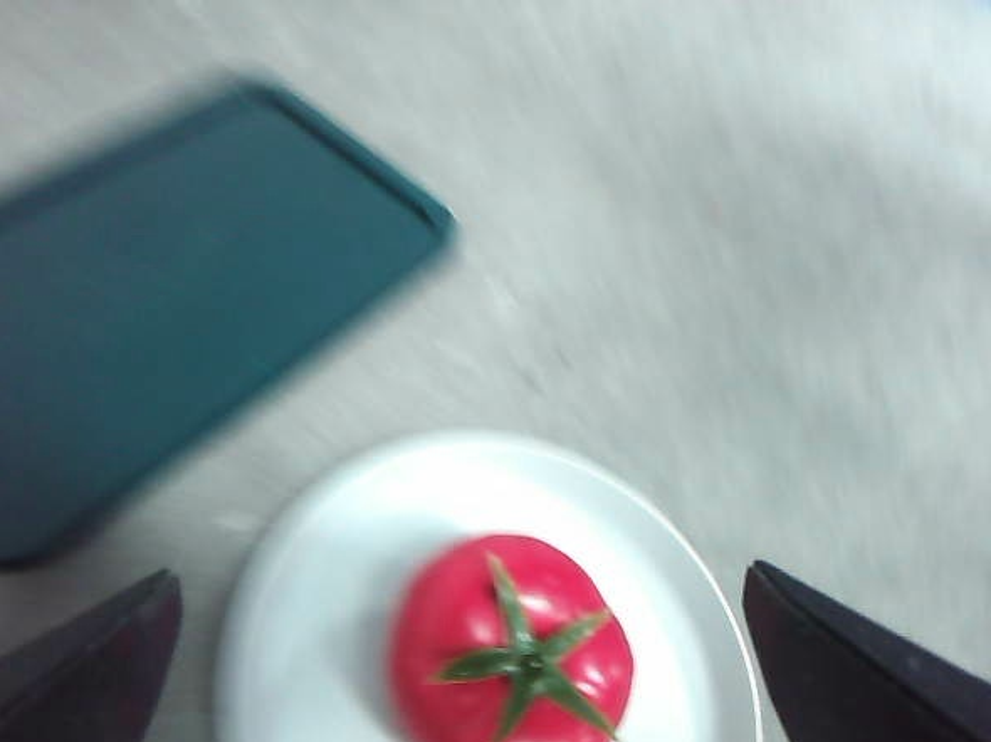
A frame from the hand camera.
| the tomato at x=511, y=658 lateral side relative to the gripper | right |
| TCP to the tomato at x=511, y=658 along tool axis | 77 millimetres |
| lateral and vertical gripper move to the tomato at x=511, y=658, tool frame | 12 millimetres right / 76 millimetres down |
